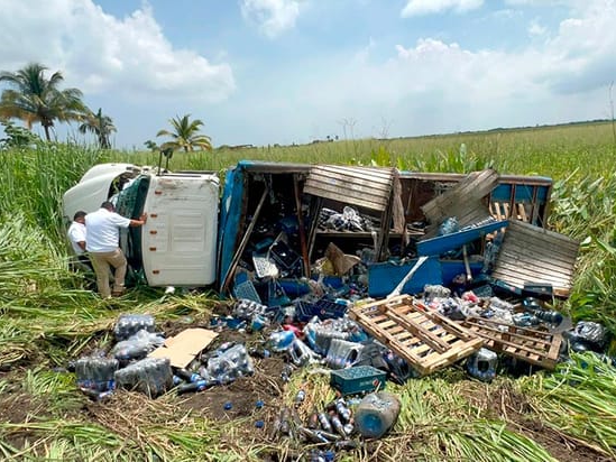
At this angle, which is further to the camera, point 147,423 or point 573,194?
point 573,194

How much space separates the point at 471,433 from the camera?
10.5 feet

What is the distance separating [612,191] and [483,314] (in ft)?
13.8

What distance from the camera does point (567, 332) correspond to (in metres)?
4.59

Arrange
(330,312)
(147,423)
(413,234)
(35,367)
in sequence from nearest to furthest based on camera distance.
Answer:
(147,423) < (35,367) < (330,312) < (413,234)

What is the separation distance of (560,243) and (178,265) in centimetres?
565

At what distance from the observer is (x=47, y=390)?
392 centimetres

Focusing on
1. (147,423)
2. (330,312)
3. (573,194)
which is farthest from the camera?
(573,194)

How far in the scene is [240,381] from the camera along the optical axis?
418 centimetres

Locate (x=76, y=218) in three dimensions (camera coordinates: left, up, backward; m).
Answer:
(3.58, 0.20, -6.56)

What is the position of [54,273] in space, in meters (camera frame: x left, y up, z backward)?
(3.57, -0.59, -5.98)

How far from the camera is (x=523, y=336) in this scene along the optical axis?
4457mm

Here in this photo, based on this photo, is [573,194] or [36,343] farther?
[573,194]

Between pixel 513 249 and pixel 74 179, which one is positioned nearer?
pixel 513 249

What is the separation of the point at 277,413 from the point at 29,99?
3106 centimetres

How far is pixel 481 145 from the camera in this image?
10036mm

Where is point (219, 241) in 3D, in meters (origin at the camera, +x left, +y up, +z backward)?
(1.35, -0.16, -6.44)

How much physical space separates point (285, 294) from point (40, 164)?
5.37 meters

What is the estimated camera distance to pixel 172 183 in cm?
623

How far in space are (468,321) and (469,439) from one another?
1.99 metres

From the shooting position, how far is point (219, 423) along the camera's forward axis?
353 centimetres

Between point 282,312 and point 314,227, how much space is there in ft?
5.10

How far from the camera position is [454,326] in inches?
178
